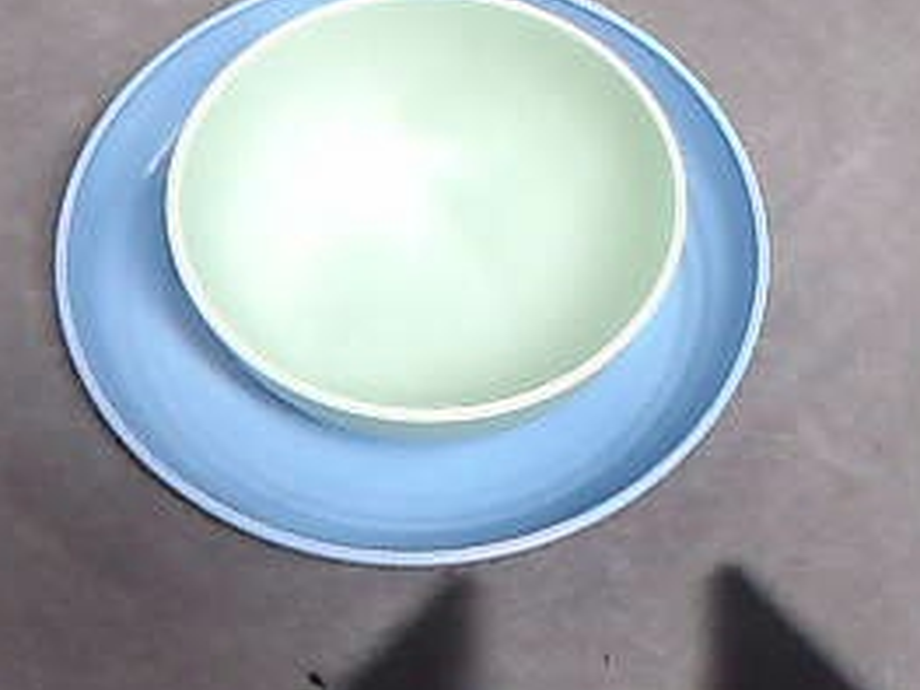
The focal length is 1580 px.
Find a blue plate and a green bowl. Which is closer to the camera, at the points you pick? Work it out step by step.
Blue plate: pixel (320, 488), depth ~ 42.9 cm
Green bowl: pixel (421, 183), depth ~ 48.0 cm
Compare the depths: 42.9 < 48.0
Closer to the camera: blue plate
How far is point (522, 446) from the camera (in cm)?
44.0
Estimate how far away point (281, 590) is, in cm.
42.1
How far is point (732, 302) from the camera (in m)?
0.463
